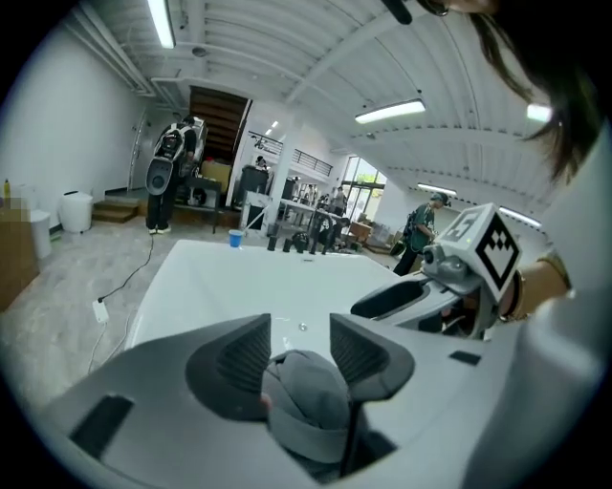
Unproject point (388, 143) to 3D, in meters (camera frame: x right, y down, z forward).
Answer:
(1.959, -2.324, 2.634)

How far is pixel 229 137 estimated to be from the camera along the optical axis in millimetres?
2946

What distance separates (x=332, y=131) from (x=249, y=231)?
9.622 ft

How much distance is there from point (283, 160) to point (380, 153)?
2689 mm

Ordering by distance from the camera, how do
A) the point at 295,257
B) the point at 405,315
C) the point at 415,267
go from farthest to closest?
the point at 415,267 > the point at 295,257 > the point at 405,315

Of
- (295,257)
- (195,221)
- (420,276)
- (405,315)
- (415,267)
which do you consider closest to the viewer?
(405,315)

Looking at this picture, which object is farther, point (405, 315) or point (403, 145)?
point (403, 145)

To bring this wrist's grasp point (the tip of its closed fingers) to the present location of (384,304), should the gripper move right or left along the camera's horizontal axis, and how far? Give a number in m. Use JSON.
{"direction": "right", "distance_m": 0.093}

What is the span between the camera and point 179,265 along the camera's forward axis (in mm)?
452

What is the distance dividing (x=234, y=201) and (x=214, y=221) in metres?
0.90

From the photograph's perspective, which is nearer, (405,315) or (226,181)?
(405,315)

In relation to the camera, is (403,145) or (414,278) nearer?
(414,278)

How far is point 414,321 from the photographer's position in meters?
0.10

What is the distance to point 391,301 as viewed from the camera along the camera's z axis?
15.6 cm

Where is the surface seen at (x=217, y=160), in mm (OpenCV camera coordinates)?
(-1963, -1900, 2718)

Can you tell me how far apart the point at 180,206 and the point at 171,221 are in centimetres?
50.2

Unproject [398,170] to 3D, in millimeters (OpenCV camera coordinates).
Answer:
(2965, -2319, 3749)

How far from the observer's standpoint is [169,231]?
1676mm

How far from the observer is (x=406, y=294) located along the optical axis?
0.493ft

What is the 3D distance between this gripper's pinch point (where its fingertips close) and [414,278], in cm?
14.1

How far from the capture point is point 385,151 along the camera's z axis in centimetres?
304.4

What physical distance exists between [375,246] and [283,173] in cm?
381.3

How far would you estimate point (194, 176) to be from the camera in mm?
1975

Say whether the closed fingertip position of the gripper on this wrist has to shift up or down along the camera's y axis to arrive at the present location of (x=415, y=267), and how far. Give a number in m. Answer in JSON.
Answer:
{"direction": "down", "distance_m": 0.237}

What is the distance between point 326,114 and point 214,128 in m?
2.65

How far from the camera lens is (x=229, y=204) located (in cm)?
268.1

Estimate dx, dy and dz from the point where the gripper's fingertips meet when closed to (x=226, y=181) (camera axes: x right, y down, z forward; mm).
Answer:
(-1424, -1191, 2210)
